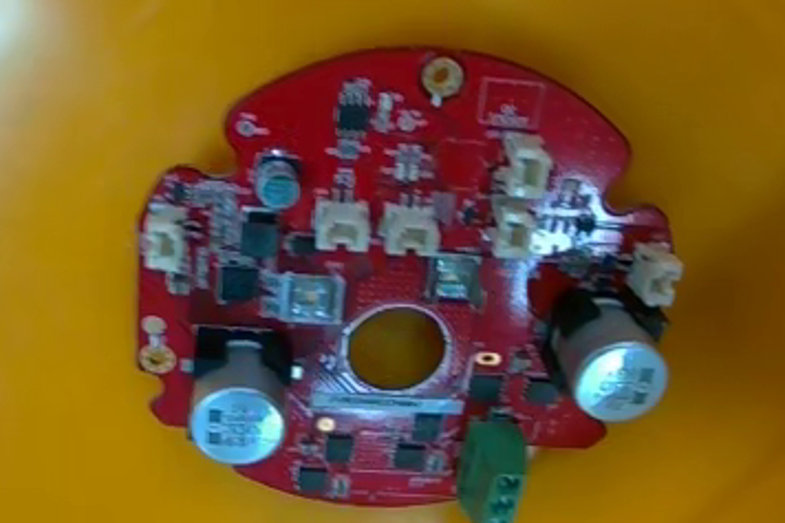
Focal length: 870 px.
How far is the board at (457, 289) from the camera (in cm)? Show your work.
Real size ≈ 8.8 cm
Endpoints: (139, 221), (661, 334)
Size in pixels = √((661 − 139)² + (334 − 221)²) = 534 px
Distance = focal length × real size ÷ size in pixels = 870 × 8.8 ÷ 534 = 14.3 cm
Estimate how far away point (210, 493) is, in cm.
17.2
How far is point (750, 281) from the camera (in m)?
0.163
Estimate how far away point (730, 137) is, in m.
0.154
